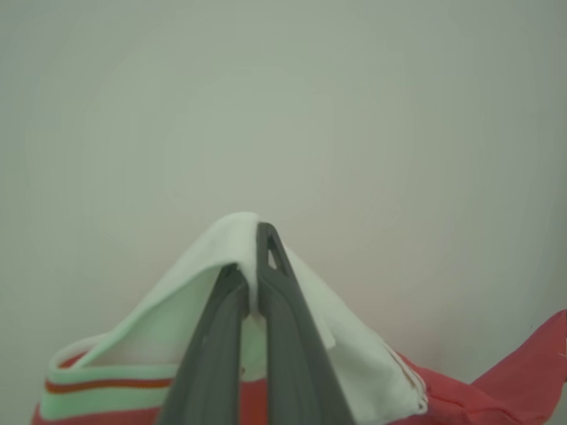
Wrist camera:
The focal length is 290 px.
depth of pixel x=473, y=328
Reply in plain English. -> Depth: 16.7 inches.
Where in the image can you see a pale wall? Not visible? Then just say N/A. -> x=251, y=118
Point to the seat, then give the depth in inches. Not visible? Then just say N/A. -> N/A
